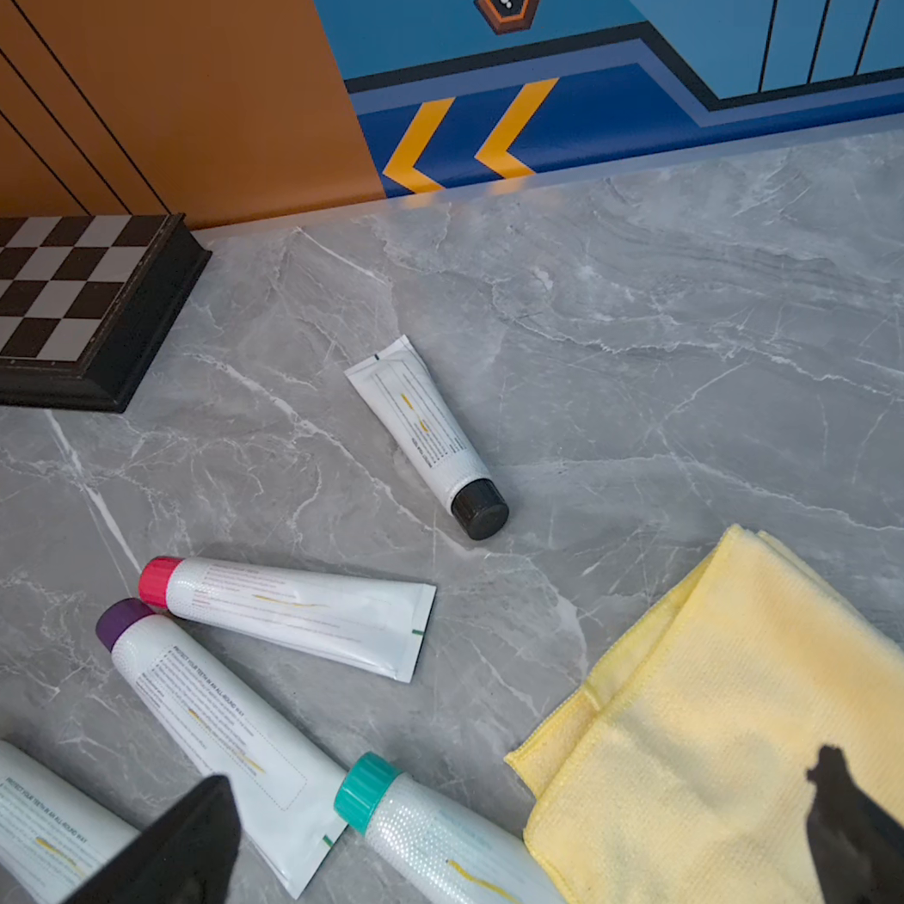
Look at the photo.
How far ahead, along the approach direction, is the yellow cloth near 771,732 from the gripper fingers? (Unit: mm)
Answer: 121 millimeters.
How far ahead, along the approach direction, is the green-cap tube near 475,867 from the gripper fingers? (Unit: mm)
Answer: 85 millimeters.
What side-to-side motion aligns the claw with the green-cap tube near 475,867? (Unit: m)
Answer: Roughly 0.021 meters left.
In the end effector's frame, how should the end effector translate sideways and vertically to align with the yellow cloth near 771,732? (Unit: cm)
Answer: It's 10.9 centimeters right and 12.2 centimeters down.
